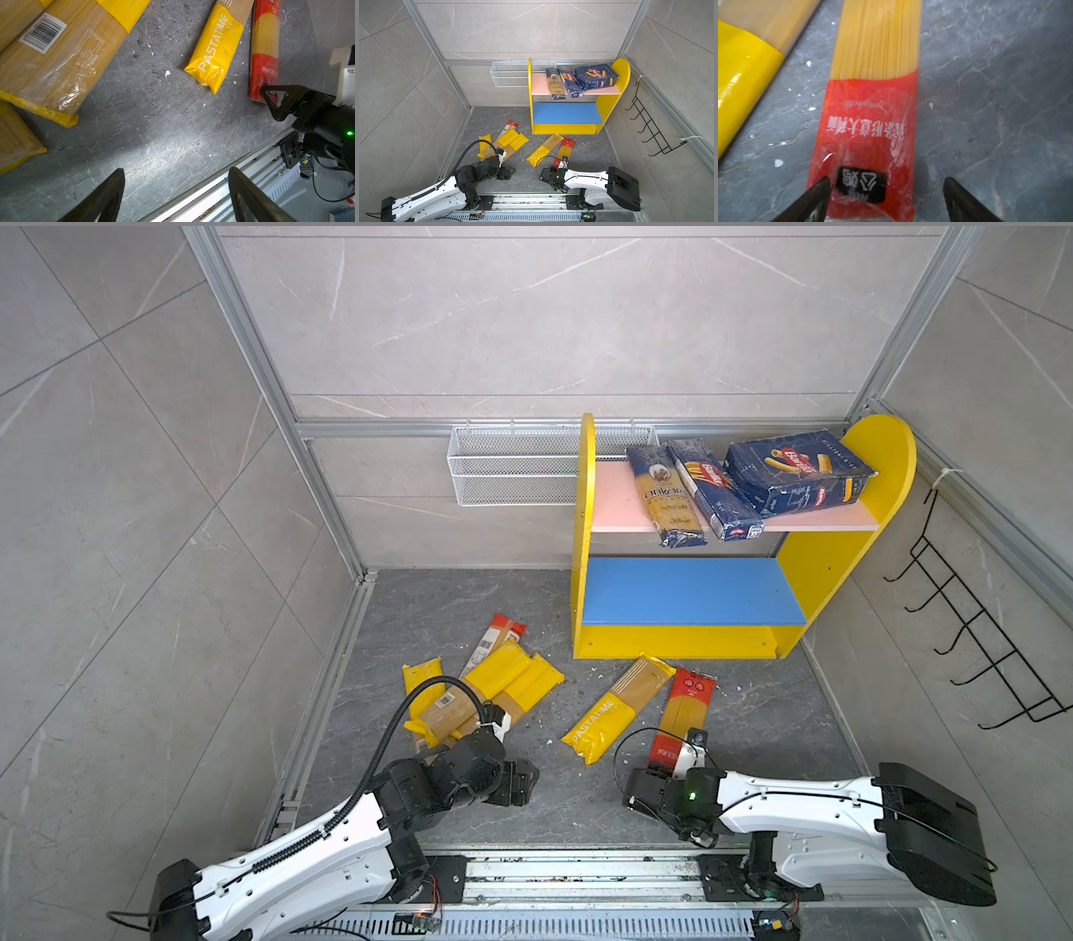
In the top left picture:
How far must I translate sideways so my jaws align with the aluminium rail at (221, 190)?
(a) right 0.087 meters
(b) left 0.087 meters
(a)
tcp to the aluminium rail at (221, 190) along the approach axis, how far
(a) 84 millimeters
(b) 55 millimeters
(a)
